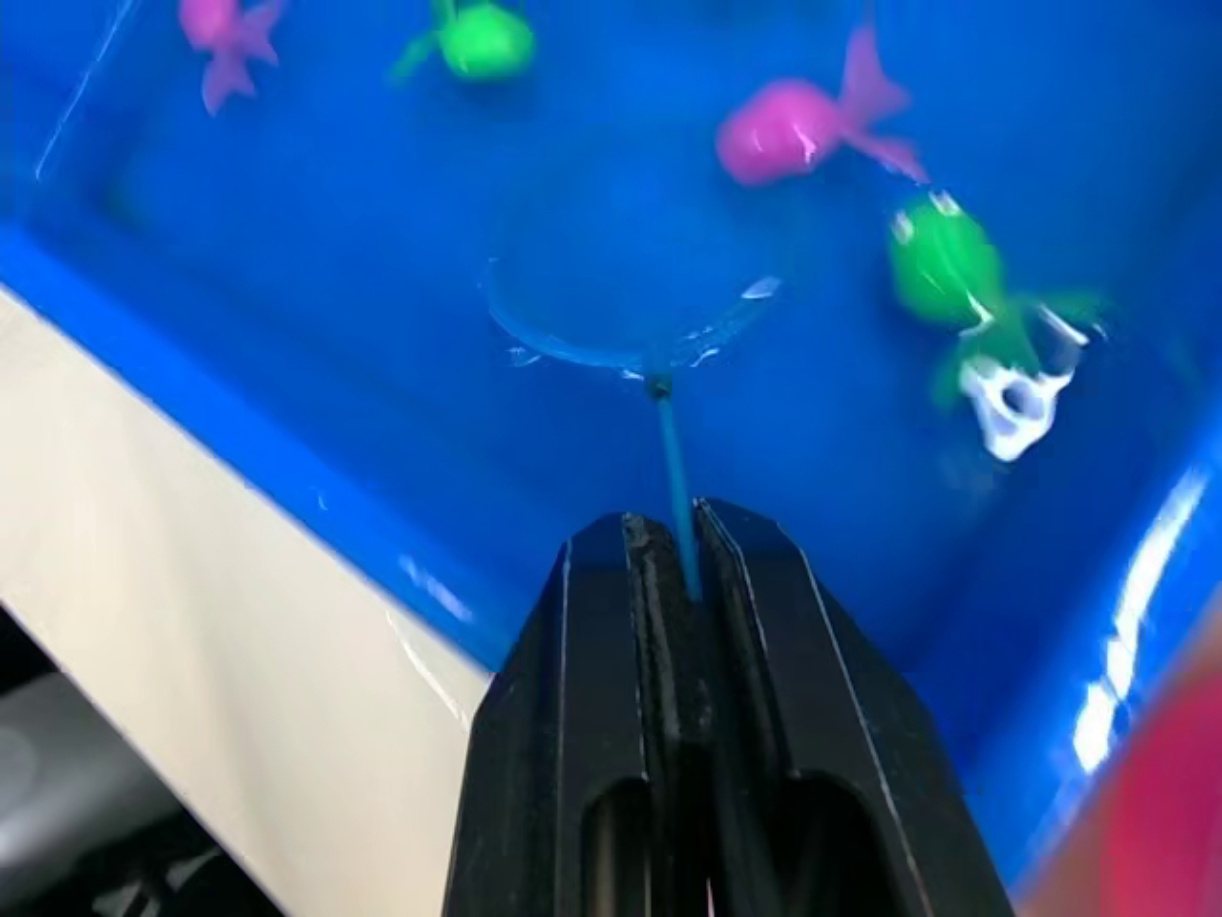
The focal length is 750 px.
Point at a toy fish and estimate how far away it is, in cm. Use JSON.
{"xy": [948, 268], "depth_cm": 12.6}
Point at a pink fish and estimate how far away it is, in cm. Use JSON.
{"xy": [791, 125], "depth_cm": 13.6}
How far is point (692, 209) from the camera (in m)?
0.149
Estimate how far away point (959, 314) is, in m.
0.127
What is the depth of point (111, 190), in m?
0.216
